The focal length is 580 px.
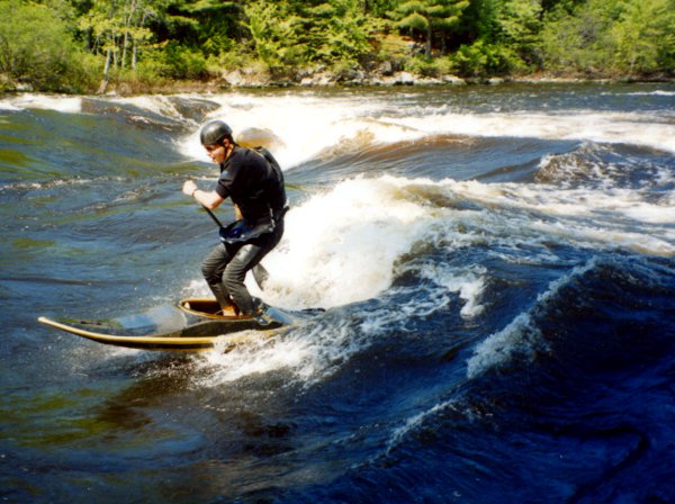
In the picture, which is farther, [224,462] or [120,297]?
[120,297]

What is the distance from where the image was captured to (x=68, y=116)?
2022 centimetres

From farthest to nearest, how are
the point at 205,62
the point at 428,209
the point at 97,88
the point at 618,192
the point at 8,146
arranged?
the point at 205,62 → the point at 97,88 → the point at 8,146 → the point at 618,192 → the point at 428,209

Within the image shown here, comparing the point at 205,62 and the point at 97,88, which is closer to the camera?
the point at 97,88

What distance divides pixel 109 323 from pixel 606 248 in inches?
256

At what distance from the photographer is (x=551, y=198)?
1173 centimetres

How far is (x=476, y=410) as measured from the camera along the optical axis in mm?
4449

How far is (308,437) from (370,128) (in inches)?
602

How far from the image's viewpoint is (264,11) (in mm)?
46312

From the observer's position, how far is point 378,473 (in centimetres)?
374

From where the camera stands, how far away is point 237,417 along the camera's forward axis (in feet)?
15.4

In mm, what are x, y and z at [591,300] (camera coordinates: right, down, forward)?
(2733, 527, 6277)

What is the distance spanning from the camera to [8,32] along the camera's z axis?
26.5 metres

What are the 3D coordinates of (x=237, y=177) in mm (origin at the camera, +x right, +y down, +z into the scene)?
(-867, -652, 5074)

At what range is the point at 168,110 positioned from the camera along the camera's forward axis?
2428 centimetres

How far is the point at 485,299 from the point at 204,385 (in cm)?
321

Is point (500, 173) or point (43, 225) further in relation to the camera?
point (500, 173)

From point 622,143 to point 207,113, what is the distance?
665 inches

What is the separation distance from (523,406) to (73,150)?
50.9 ft

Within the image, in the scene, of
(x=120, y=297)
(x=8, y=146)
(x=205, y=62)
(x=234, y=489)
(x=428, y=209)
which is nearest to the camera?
(x=234, y=489)

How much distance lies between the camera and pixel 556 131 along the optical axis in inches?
718

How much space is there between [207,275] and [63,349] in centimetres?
175

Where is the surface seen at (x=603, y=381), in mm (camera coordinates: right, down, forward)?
(2264, 1106, 4957)
